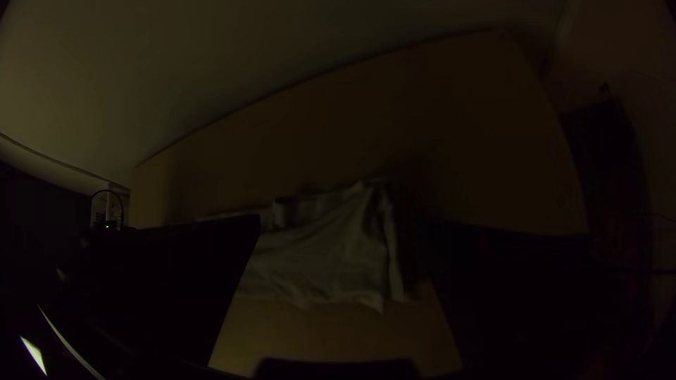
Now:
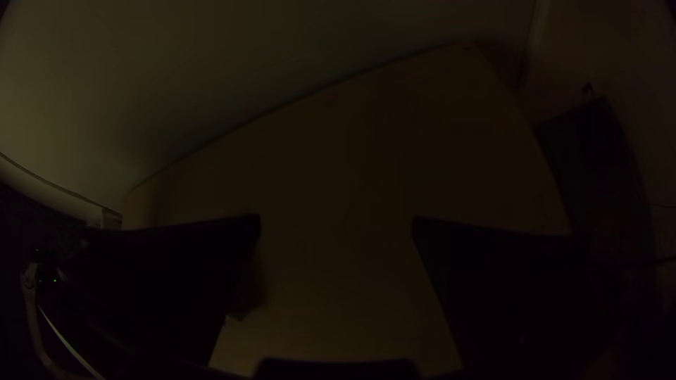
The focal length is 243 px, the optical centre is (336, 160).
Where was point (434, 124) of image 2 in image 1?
[471, 109]
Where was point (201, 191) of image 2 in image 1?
[218, 165]
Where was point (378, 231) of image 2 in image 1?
[411, 216]
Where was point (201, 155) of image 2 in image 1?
[218, 127]
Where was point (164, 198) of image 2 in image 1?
[176, 173]
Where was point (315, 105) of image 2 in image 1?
[345, 80]
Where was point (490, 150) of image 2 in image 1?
[523, 142]
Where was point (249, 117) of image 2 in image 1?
[272, 89]
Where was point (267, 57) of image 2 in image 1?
[297, 27]
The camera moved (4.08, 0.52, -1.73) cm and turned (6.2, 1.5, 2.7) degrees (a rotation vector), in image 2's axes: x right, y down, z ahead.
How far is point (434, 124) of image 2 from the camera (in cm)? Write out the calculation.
Match in image 1: (471, 109)
Lens distortion: too large to triangulate
Depth ≈ 35.2 cm
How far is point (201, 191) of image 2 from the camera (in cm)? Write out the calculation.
Match in image 1: (218, 165)
Lens distortion: too large to triangulate
Depth ≈ 49.0 cm
